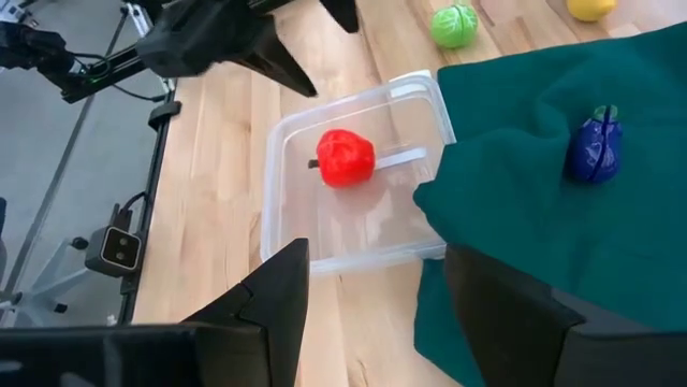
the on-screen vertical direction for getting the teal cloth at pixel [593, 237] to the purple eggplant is up
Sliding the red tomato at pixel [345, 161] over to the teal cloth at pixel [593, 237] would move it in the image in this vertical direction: down.
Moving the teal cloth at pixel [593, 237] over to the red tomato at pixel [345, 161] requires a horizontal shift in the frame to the left.
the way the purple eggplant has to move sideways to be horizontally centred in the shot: left.
